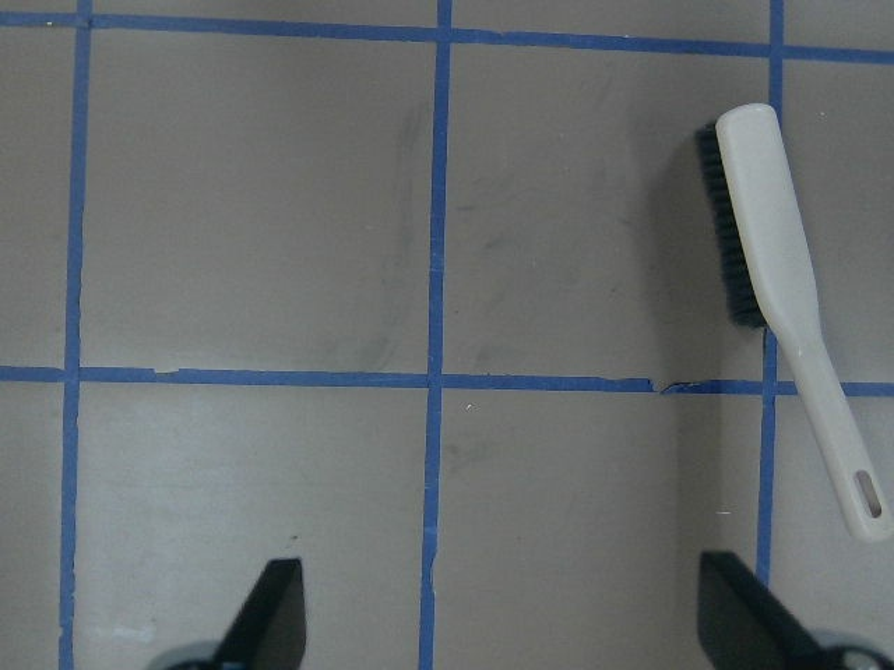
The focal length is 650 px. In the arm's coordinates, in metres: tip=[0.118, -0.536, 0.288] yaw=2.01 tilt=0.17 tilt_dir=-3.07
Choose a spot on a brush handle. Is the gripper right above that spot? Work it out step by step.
Brush handle: pixel (848, 466)
Going straight down, the gripper lands at: (447, 444)
Error right in the image: about 0.231 m
Error up in the image: about -0.010 m
Image right, in the arm's axes = (cos(yaw), sin(yaw)) = (cos(2.01), sin(2.01)) = (-0.425, 0.905)
Image up, in the arm's axes = (-sin(yaw), cos(yaw)) = (-0.905, -0.425)
Move = error right * image right + error up * image up = 0.231 * (-0.425, 0.905) + (-0.010) * (-0.905, -0.425) = (-0.089, 0.213) m
Goal = tip + move = (0.118, -0.536) + (-0.089, 0.213) = (0.029, -0.323) m
Length of the move = sqrt((-0.089)^2 + 0.213^2) = 0.231 m
Lined up (within 0.02 m)? 0.231 >= 0.02, so no
